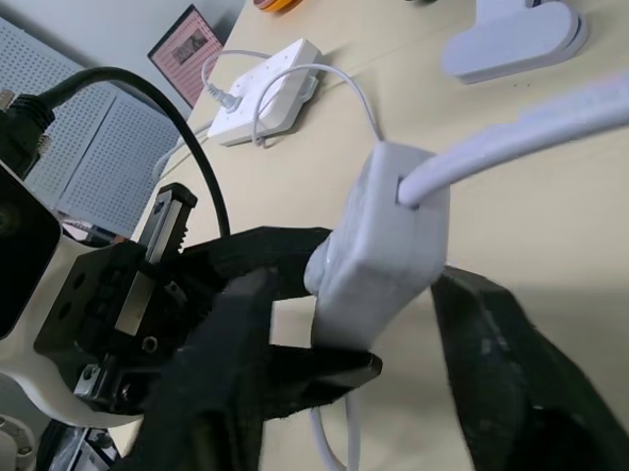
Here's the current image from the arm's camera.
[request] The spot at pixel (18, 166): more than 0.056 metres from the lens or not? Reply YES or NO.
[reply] YES
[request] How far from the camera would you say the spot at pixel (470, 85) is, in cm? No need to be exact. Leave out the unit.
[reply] 25
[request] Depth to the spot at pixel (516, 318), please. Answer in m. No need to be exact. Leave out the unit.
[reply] 0.07
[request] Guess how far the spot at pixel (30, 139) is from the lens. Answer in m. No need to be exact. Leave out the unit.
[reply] 0.13
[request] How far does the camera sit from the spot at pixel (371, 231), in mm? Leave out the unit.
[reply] 69
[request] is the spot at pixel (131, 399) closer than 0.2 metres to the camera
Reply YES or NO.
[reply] YES
